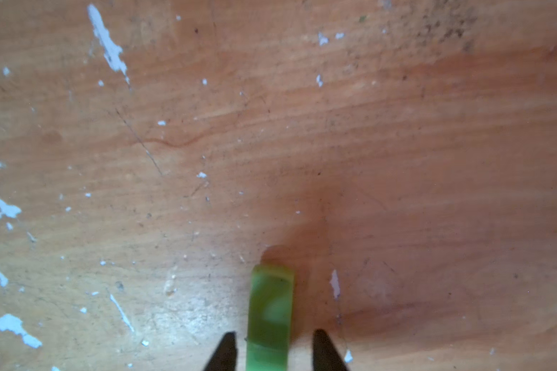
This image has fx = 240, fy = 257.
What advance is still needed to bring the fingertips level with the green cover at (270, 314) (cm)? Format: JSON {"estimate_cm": 1.1}
